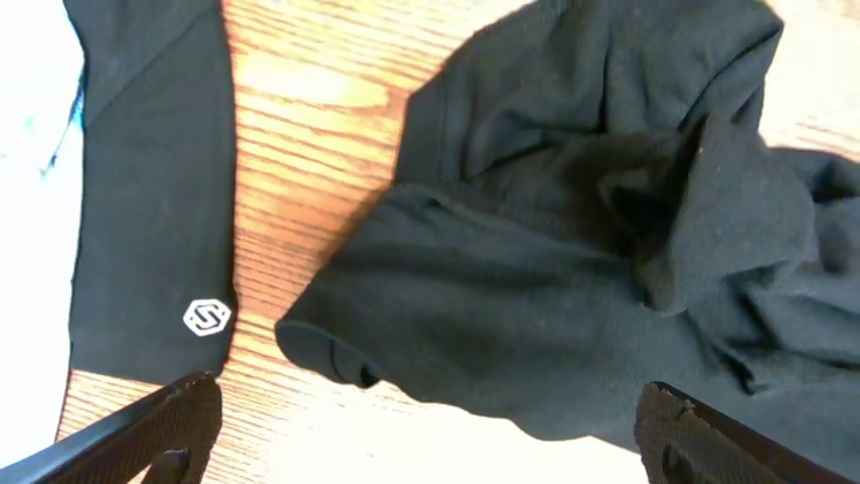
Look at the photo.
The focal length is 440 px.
sideways alignment to the white logo ... left by 10.6 cm
forward distance from fingertips along the tool axis to the white logo ... 9.9 cm
the black fabric at (159, 129) offset from fingertips along pointing direction ... 13.7 cm
the black fabric at (159, 129) vert. offset from the gripper's centerline, wrist cam ... up by 3.0 cm
hand lateral shift for the black fabric at (159, 129) ... left by 12.9 cm
